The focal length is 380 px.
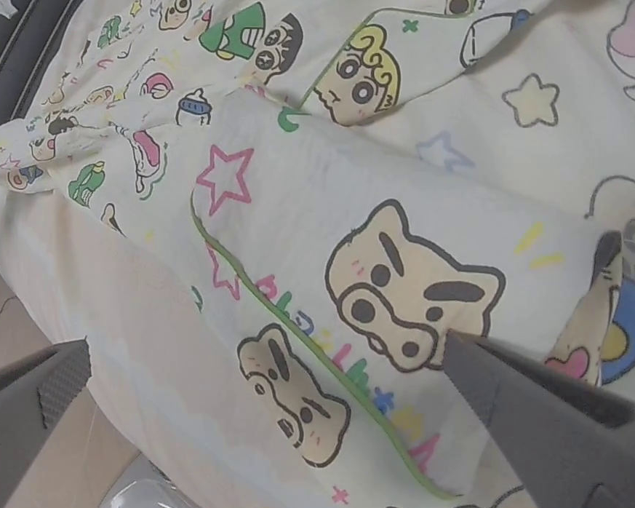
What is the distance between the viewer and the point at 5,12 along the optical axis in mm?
1160

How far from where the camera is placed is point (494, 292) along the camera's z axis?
0.093 meters

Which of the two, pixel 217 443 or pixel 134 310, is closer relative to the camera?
pixel 217 443

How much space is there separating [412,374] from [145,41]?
33.5 centimetres

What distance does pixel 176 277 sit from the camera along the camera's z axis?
0.195 meters

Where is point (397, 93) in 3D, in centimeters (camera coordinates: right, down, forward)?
(3.4, -6.4, 14.5)

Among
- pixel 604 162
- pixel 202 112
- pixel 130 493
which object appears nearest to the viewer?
pixel 604 162

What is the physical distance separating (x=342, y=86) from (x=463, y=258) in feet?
0.306

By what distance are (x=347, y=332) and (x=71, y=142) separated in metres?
0.268

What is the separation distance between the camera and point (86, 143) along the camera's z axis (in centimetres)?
25.1

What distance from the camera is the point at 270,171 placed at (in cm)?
12.5

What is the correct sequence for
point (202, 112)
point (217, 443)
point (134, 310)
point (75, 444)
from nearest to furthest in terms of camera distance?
point (217, 443) < point (202, 112) < point (134, 310) < point (75, 444)

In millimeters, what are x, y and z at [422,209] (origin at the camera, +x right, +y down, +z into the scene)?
(29, -11, 102)

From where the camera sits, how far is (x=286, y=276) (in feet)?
0.406

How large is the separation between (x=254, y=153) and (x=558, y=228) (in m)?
0.096

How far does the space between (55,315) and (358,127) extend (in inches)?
10.94

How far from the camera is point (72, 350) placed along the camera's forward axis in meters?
0.079

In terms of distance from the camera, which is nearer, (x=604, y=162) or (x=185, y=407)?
(x=604, y=162)

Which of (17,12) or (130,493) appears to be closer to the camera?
(130,493)

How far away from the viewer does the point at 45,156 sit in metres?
0.262

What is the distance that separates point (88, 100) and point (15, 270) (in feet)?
0.688

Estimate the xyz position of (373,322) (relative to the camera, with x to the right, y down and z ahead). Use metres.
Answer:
(0.016, 0.020, 0.110)

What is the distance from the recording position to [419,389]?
0.353 feet
